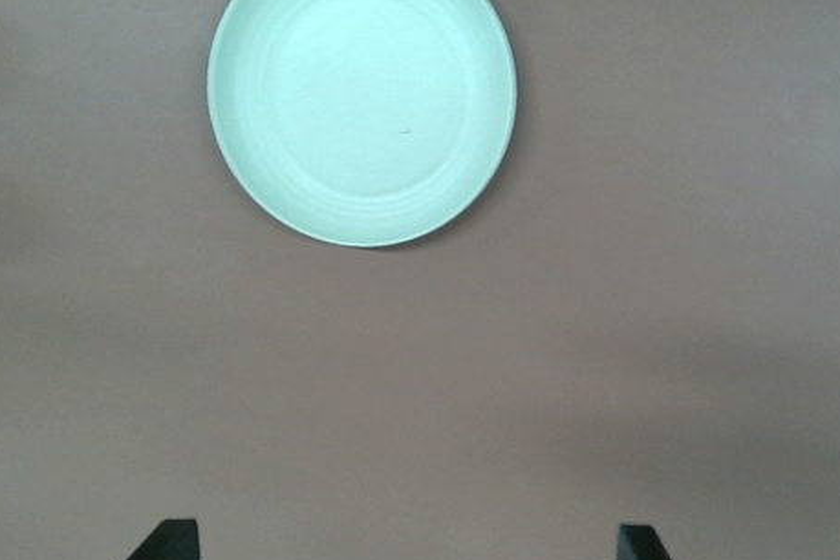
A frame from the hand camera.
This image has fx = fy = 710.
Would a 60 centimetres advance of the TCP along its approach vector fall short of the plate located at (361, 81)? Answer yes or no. no
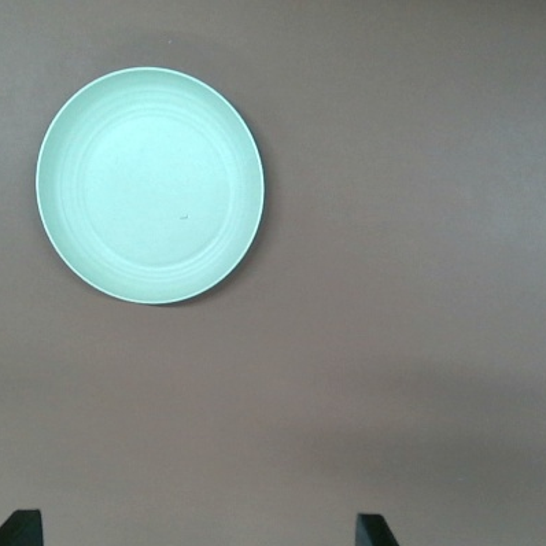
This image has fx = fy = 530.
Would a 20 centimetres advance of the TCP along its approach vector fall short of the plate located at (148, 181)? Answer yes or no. yes
